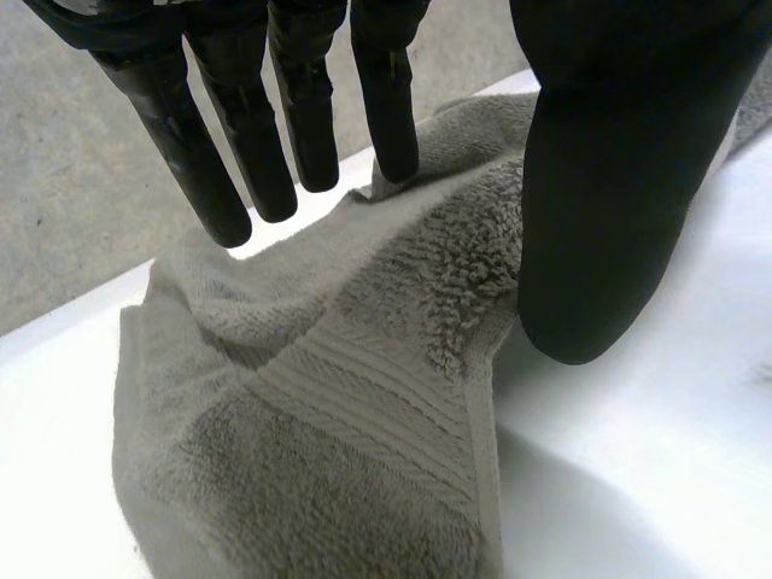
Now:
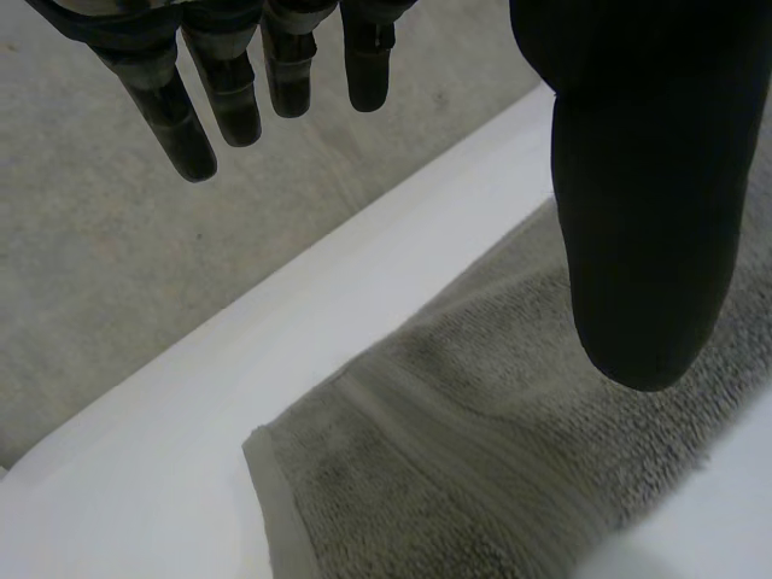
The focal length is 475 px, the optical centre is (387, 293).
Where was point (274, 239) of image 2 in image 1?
[131, 236]
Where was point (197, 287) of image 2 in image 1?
[31, 279]
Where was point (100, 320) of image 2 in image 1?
out of view
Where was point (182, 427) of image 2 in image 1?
out of view
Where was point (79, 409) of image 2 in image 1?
out of view
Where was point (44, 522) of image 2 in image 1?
out of view
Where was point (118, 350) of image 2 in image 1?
out of view
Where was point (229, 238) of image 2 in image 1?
[77, 229]
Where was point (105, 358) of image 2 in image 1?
out of view
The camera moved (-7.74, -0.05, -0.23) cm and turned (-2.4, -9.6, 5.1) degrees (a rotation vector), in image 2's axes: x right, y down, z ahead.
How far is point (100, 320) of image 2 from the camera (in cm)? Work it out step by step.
In image 1: out of view, so can't triangulate
Depth ≈ 60.4 cm
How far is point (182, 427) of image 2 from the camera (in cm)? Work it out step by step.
In image 1: out of view, so can't triangulate
Depth ≈ 39.3 cm
